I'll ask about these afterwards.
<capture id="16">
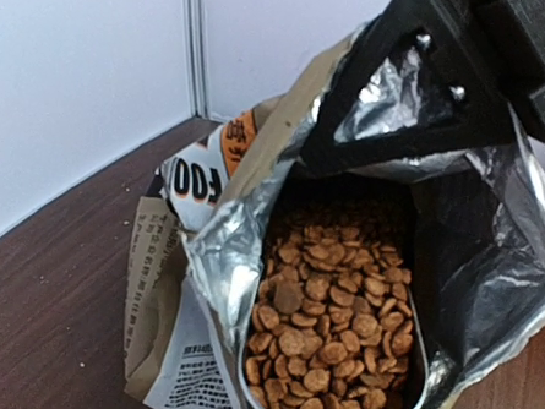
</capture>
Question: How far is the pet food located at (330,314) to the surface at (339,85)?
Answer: Estimated: 80 mm.

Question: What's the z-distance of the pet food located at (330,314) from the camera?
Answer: The pet food located at (330,314) sits about 134 mm away.

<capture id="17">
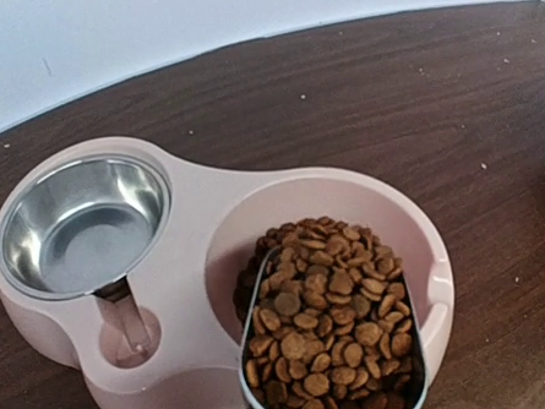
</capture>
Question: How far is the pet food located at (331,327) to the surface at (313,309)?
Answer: Estimated: 9 mm.

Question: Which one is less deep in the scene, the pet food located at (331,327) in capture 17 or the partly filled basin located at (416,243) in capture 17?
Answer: The pet food, by the look of it.

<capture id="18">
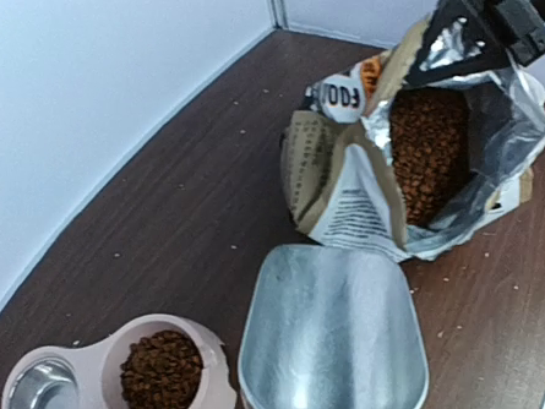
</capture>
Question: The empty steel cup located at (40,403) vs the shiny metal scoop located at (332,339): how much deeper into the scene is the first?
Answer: Around 303 mm deeper.

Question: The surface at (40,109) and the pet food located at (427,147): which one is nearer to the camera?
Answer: The pet food located at (427,147) sits closer.

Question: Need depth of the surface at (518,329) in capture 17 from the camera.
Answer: 223 mm.

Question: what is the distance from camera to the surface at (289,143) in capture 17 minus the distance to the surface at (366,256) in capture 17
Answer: Around 193 mm, I think.

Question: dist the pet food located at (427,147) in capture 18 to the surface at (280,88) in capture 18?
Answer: About 433 mm apart.

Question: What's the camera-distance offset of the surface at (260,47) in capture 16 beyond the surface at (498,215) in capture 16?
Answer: It's 595 mm deeper.

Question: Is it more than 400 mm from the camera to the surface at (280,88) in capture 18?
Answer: Yes.

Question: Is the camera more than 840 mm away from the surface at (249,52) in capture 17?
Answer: No.

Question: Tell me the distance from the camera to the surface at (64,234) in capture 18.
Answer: Its depth is about 617 mm.

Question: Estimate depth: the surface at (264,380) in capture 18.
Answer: The camera is 108 mm from the surface at (264,380) in capture 18.

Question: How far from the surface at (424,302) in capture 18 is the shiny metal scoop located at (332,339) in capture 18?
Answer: approx 356 mm

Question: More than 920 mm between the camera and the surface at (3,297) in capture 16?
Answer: No.

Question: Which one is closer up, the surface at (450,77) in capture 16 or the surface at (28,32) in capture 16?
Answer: Closer: the surface at (450,77) in capture 16

